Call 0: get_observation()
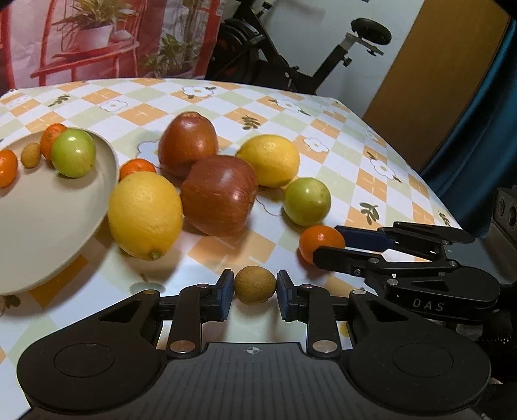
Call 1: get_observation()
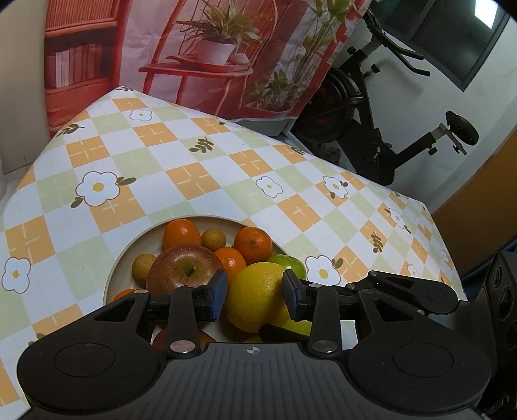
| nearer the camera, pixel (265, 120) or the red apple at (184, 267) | The red apple at (184, 267) |
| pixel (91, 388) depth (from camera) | 3.7 cm |
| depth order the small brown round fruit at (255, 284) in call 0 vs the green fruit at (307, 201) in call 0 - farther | The green fruit |
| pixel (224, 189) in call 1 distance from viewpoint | 31.9 cm |
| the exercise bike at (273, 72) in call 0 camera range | 112.5 cm |
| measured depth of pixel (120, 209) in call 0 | 13.7 cm |
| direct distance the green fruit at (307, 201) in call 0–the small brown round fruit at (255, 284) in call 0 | 9.9 cm |
